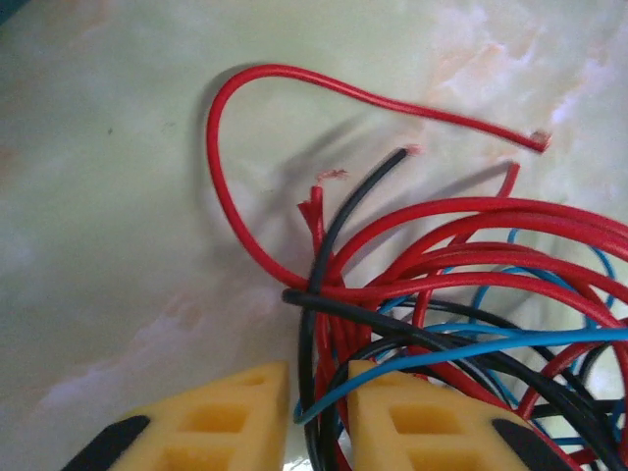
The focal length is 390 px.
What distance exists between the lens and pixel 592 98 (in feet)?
0.474

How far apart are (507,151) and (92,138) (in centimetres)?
12.9

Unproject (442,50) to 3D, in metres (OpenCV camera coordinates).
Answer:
(0.043, -0.062, 0.128)

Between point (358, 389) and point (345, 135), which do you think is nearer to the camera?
point (358, 389)

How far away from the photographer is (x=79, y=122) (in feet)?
0.319

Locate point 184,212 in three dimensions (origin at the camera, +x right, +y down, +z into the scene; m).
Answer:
(-0.035, -0.006, 0.103)

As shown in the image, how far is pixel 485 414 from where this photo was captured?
0.065m

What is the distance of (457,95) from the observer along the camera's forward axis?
12.8 centimetres

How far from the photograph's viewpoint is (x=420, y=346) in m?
0.084

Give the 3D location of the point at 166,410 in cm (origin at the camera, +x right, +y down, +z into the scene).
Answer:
(-2.5, 3.0, 6.6)

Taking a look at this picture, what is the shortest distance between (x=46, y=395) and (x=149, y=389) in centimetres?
2.3

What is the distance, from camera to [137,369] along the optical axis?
0.098m

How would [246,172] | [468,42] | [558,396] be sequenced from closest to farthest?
[558,396] < [246,172] < [468,42]

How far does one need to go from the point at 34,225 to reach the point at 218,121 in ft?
0.172

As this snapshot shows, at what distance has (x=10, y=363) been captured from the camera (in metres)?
0.090

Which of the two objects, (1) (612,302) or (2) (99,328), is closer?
(2) (99,328)

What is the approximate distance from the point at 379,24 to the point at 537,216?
0.252 ft

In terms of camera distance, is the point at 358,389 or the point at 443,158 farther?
the point at 443,158

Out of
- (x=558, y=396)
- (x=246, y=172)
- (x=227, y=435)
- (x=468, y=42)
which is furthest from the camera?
(x=468, y=42)

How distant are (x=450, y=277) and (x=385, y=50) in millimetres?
76

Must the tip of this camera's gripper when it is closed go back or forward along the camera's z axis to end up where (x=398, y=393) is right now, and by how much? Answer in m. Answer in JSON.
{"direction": "back", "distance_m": 0.023}

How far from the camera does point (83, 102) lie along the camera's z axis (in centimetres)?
9.8

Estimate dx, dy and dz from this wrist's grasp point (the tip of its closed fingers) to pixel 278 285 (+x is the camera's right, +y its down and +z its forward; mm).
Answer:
(-11, -16, 13)

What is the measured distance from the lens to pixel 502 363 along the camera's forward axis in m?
0.094

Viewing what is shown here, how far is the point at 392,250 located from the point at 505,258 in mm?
35

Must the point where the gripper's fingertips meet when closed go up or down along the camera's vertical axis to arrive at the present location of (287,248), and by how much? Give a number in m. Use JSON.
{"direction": "up", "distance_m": 0.026}

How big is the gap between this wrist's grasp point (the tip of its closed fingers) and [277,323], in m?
0.018
